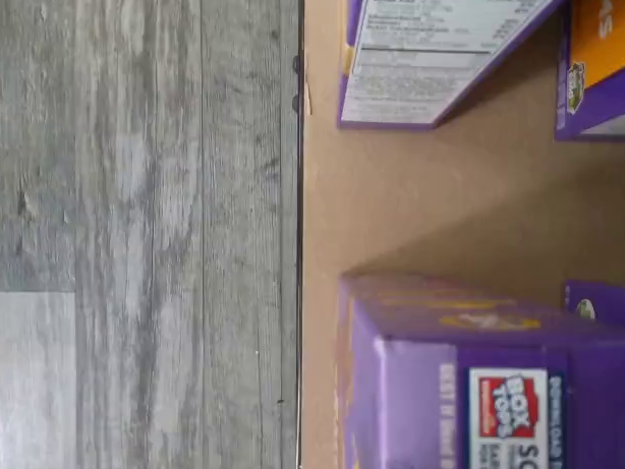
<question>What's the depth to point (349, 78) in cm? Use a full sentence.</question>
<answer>In camera coordinates, point (349, 78) has a depth of 20.7 cm.</answer>
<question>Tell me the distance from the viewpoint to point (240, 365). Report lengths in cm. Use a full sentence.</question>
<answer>From the viewpoint of this photo, point (240, 365) is 37.0 cm away.</answer>
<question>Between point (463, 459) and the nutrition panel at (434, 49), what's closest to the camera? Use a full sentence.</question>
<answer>From the camera's viewpoint, the closer of point (463, 459) and the nutrition panel at (434, 49) is point (463, 459).</answer>
